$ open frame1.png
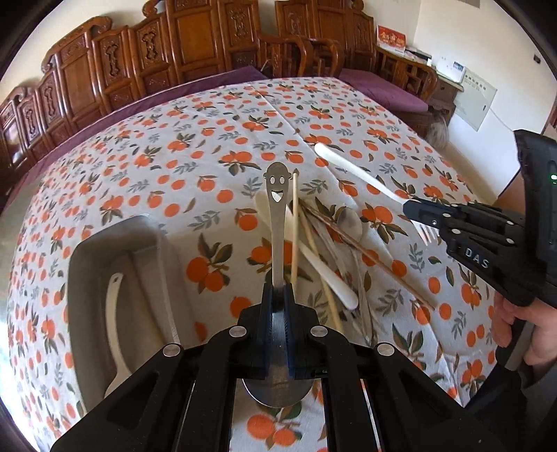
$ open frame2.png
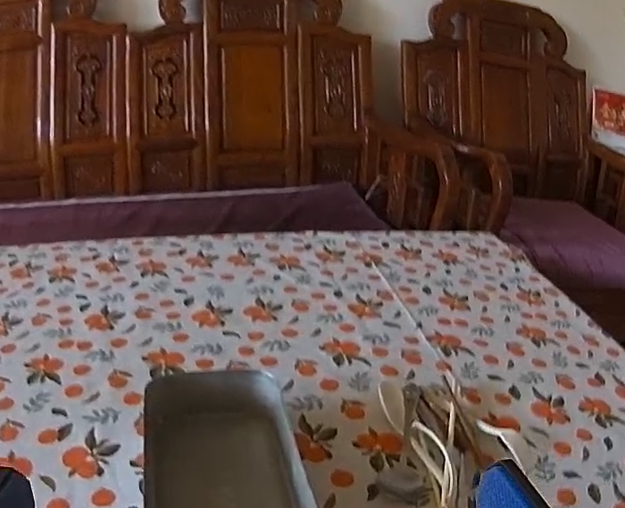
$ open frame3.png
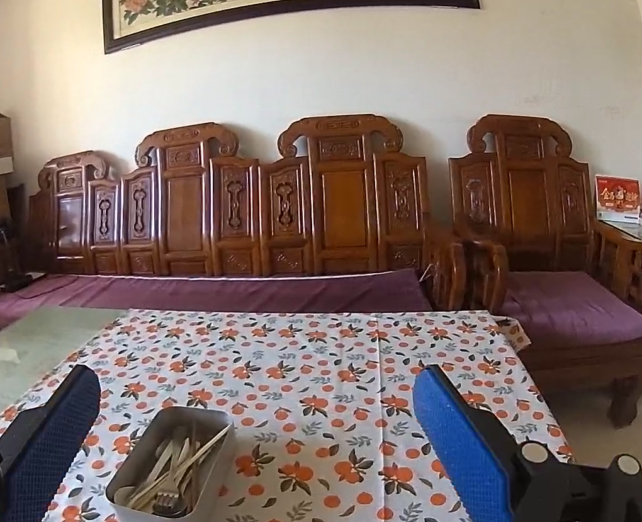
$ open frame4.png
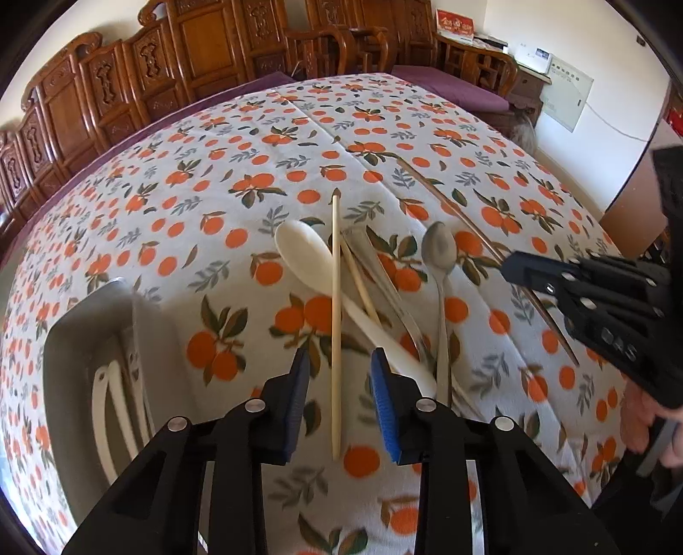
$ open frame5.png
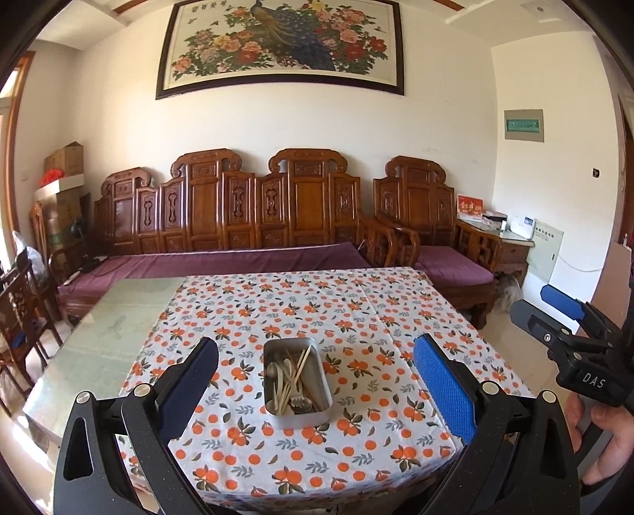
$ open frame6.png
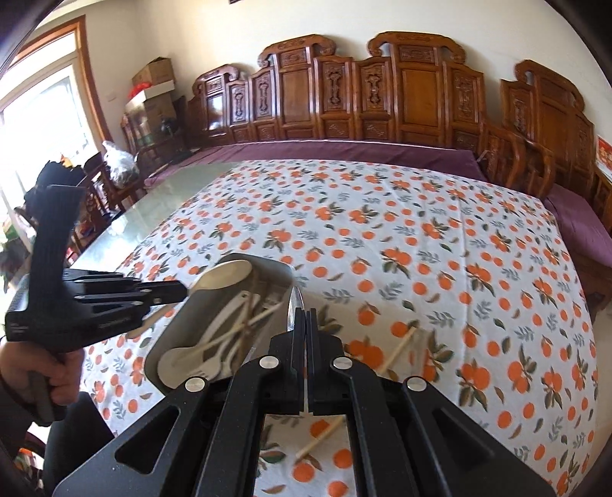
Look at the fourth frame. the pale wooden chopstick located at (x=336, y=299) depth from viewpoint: 6.8 inches
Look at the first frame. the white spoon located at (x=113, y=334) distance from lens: 5.5 inches
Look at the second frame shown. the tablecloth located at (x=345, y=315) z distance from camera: 28.3 inches
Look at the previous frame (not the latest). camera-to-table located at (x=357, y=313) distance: 29.1 inches
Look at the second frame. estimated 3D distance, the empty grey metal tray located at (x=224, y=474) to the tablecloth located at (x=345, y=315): 12.6 inches
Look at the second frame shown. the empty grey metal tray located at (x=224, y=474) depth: 17.4 inches
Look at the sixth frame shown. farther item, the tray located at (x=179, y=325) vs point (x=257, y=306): point (x=257, y=306)
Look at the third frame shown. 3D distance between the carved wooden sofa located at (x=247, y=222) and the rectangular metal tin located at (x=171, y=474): 50.7 inches
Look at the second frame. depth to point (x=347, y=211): 55.5 inches
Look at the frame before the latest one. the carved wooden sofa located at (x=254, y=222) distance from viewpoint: 60.6 inches
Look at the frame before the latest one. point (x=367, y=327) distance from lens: 26.7 inches
